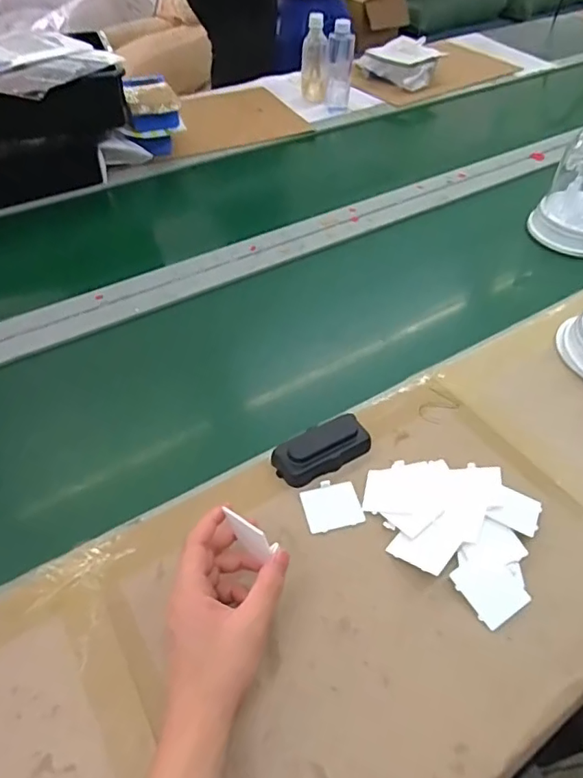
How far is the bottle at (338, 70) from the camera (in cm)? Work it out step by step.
Endpoints: (342, 18), (338, 111)
Real size ≈ 21.1 cm
Size in the image = √((342 - 338)² + (111 - 18)²) = 93 px
Focal length ≈ 530 px
Depth = focal length × real size / size in the image = 530 × 21.1 / 93 = 120.2 cm
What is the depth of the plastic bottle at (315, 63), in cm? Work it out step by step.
Endpoints: (313, 12), (313, 103)
Real size ≈ 21.3 cm
Size in the image = 103 - 12 = 91 px
Depth = focal length × real size / size in the image = 530 × 21.3 / 91 = 124.1 cm
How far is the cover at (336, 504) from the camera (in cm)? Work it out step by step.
Endpoints: (304, 514), (358, 498)
Real size ≈ 5.6 cm
Size in the image = √((358 - 304)² + (514 - 498)²) = 56 px
Depth = focal length × real size / size in the image = 530 × 5.6 / 56 = 53.0 cm
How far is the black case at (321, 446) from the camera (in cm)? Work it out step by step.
Endpoints: (276, 475), (366, 430)
Real size ≈ 10.8 cm
Size in the image = √((366 - 276)² + (475 - 430)²) = 101 px
Depth = focal length × real size / size in the image = 530 × 10.8 / 101 = 56.7 cm
